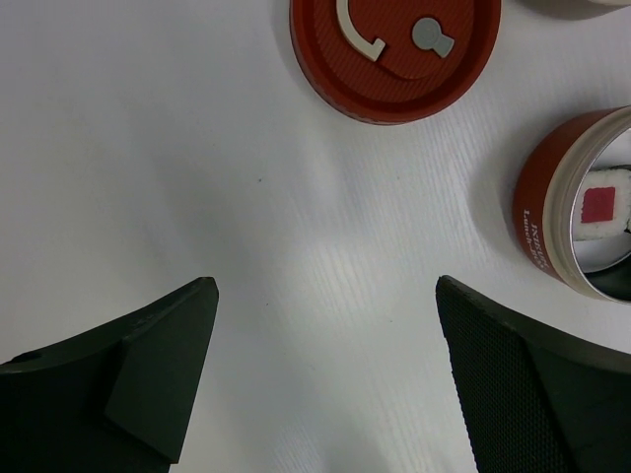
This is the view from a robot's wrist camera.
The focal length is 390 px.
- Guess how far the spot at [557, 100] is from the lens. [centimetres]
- 24.2 cm
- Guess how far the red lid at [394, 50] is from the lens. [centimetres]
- 21.0 cm
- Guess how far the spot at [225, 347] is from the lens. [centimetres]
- 25.8 cm
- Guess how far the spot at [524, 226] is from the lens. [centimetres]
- 23.8 cm
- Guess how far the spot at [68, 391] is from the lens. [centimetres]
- 6.6 cm
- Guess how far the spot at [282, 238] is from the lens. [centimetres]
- 24.4 cm
